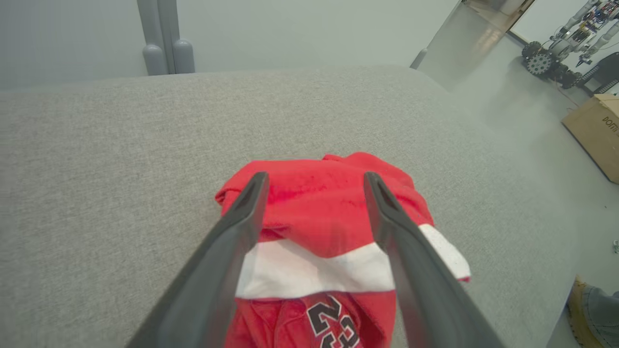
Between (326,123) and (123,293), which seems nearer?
(123,293)

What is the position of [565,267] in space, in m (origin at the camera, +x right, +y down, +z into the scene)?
(0.360, 0.143, 0.309)

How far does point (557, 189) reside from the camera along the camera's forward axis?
3.930 ft

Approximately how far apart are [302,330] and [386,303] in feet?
0.176

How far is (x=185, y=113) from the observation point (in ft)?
0.828

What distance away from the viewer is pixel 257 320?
0.137 metres

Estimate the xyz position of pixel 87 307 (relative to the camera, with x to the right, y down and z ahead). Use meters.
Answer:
(-0.134, 0.087, 0.136)

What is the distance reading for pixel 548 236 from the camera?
33.2 cm

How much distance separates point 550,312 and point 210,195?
407 mm

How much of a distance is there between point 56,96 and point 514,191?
0.604 metres

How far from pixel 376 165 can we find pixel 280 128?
0.116m

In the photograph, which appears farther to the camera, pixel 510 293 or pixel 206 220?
pixel 510 293

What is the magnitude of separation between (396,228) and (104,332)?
17.7 cm

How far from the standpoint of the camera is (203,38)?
21.85 inches

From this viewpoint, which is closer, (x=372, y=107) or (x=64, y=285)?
(x=64, y=285)

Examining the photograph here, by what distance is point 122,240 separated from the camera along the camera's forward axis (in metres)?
0.162

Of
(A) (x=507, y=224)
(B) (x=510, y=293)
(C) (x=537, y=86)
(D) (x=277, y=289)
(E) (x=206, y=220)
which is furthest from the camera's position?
(C) (x=537, y=86)

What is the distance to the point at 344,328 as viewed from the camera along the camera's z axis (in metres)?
0.147

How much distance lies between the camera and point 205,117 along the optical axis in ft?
0.840

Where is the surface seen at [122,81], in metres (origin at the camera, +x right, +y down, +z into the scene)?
(-0.214, -0.096, 0.266)

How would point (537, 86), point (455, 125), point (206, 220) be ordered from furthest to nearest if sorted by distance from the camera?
point (537, 86) > point (455, 125) > point (206, 220)

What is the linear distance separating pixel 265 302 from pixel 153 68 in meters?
0.578

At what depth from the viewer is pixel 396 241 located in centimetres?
7.4
